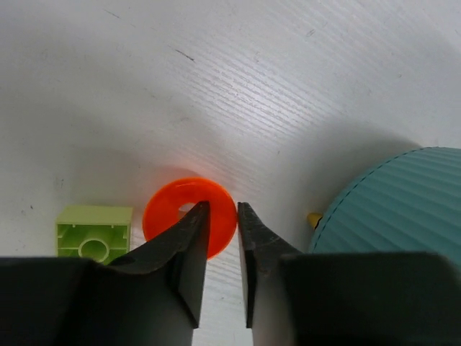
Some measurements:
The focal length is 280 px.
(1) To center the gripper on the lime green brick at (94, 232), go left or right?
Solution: Left
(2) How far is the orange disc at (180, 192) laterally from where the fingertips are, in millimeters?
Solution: Left by 21 millimeters
